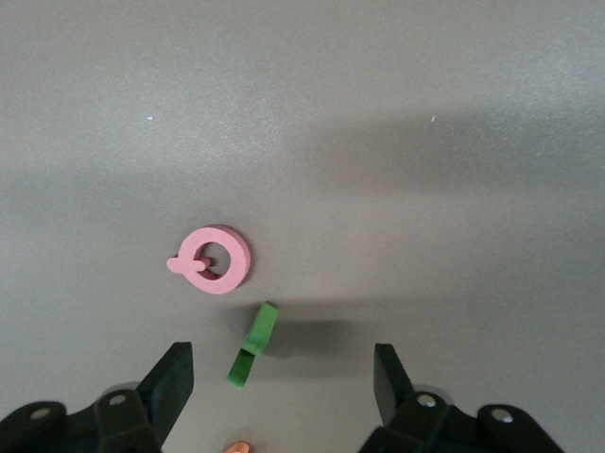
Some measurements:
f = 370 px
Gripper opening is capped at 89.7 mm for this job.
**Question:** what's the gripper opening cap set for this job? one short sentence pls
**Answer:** The gripper opening is capped at 89.7 mm.

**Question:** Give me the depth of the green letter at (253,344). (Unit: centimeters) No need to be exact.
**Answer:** 16 cm or so.

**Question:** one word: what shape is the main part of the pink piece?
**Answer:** Ring

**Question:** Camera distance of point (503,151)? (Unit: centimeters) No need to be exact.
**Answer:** Maybe 15 cm.

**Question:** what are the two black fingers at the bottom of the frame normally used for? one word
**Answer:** Gripping

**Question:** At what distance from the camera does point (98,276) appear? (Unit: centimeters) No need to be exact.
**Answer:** The depth is 19 cm.

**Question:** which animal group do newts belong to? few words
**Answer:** Amphibians

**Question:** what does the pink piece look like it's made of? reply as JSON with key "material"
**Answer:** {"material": "foam"}

